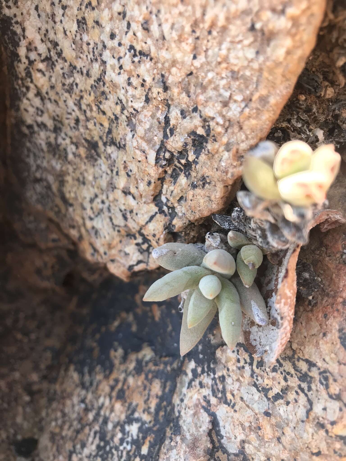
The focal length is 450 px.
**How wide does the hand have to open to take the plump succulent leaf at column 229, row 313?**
0.7 cm

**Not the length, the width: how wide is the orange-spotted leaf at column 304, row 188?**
0.9 cm

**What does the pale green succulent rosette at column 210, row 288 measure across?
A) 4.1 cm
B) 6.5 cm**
A)

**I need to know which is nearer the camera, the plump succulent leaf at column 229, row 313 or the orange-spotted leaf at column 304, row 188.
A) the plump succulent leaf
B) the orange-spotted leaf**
B)

